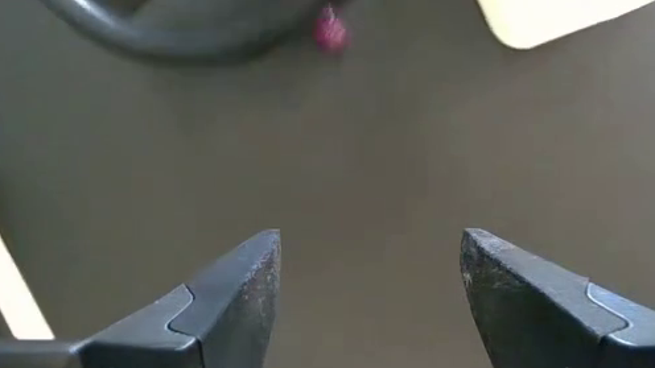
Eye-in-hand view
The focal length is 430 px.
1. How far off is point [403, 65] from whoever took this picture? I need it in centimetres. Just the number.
28.4
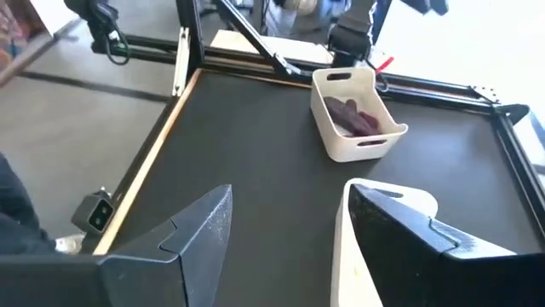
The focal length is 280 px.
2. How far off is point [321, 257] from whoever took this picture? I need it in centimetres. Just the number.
43.6
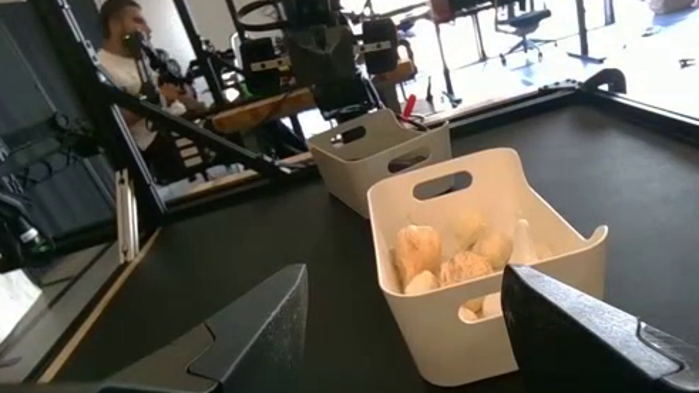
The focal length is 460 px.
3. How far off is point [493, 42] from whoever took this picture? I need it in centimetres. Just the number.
310.9
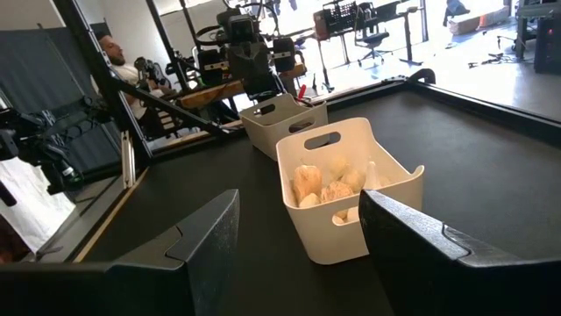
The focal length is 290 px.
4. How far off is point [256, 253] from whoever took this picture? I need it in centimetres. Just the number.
34.4
